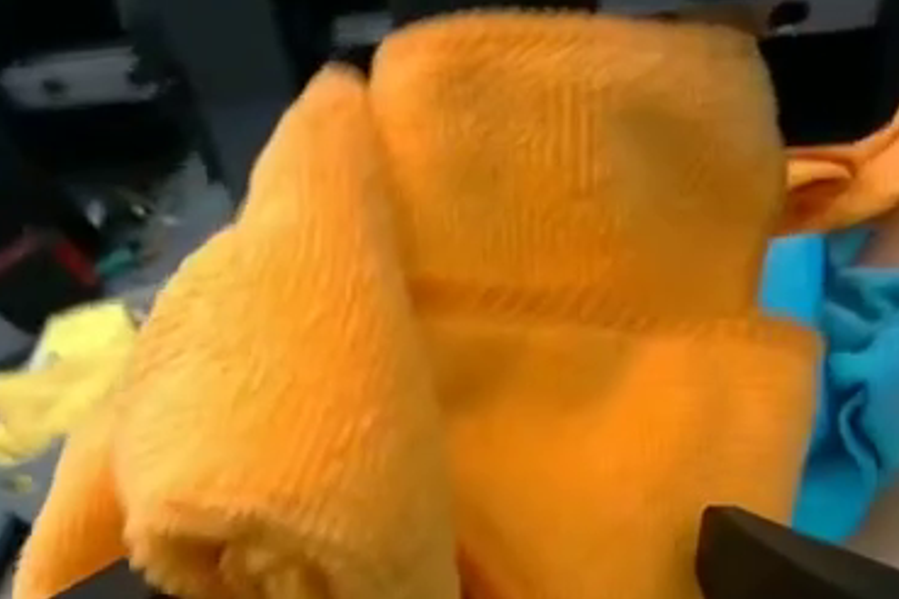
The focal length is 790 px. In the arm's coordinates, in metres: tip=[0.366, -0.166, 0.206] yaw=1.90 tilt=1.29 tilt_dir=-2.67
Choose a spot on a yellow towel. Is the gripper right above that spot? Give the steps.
Yellow towel: pixel (464, 376)
Where the gripper would land: (481, 555)
Gap right in the picture ≈ 0.007 m (measured in the arm's xy plane; from this camera angle, the point appears left of the landing spot)
Gap up in the picture ≈ 0.018 m
Picture right, in the arm's axes = (cos(yaw), sin(yaw)) = (cos(1.90), sin(1.90)) = (-0.323, 0.946)
Picture up, in the arm's axes = (-sin(yaw), cos(yaw)) = (-0.946, -0.323)
Move = gap right × picture right + gap up × picture up = 0.007 × (-0.323, 0.946) + 0.018 × (-0.946, -0.323) = (-0.019, 0.001) m
New position = tip + move = (0.366, -0.166) + (-0.019, 0.001) = (0.347, -0.165) m
Length of the move = √((-0.019)² + 0.001²) = 0.019 m
Lined up (within 0.02 m)? 0.019 < 0.02, so yes
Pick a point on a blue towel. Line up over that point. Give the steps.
Blue towel: pixel (897, 376)
Where the gripper would land: (481, 555)
Gap right in the picture ≈ 0.113 m
Gap up in the picture ≈ 0.167 m
Picture right, in the arm's axes = (cos(yaw), sin(yaw)) = (cos(1.90), sin(1.90)) = (-0.323, 0.946)
Picture up, in the arm's axes = (-sin(yaw), cos(yaw)) = (-0.946, -0.323)
Move = gap right × picture right + gap up × picture up = 0.113 × (-0.323, 0.946) + 0.167 × (-0.946, -0.323) = (-0.194, 0.053) m
New position = tip + move = (0.366, -0.166) + (-0.194, 0.053) = (0.172, -0.113) m
Length of the move = √((-0.194)² + 0.053²) = 0.201 m
Lined up before moving (within 0.02 m)? 0.201 ≥ 0.02, so no
